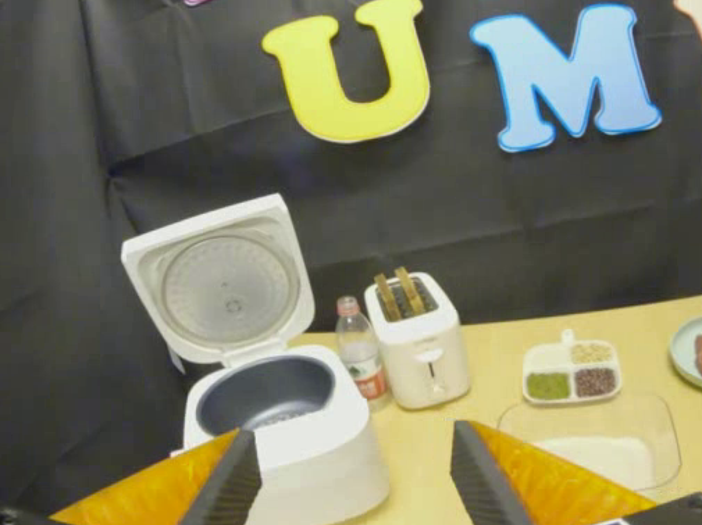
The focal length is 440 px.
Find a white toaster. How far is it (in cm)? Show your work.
Location: (421, 340)
Opposite edges: (381, 352), (459, 326)
Apparent span = √((459 − 381)² + (352 − 326)²) = 82 px
True span ≈ 12.9 cm
Depth = focal length × true span ÷ apparent span = 440 × 12.9 ÷ 82 = 69.2 cm
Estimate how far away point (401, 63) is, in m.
0.85
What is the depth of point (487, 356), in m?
0.80
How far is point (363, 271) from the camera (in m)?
1.03
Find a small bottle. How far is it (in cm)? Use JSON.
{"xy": [360, 352], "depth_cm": 69.0}
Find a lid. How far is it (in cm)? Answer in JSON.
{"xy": [217, 275], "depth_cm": 64.3}
